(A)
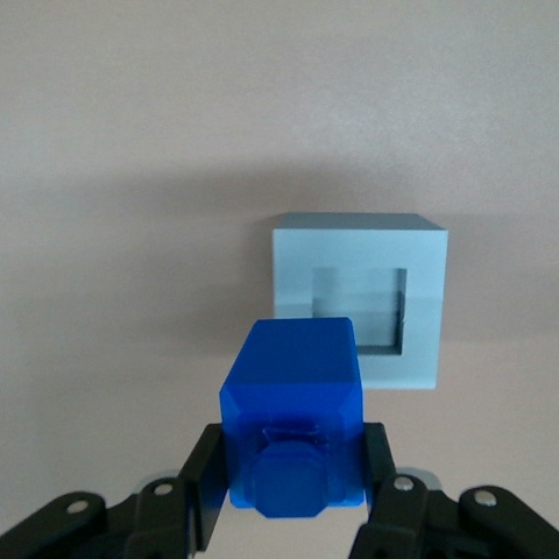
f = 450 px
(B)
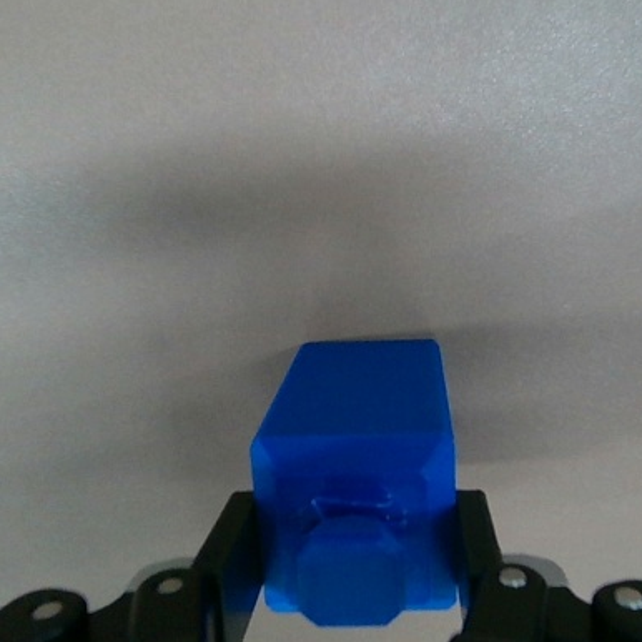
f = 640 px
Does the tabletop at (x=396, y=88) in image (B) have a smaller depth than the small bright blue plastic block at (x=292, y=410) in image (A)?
no
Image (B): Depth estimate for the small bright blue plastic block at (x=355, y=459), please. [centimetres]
approx. 13.5 cm
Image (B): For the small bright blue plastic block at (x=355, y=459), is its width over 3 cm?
yes
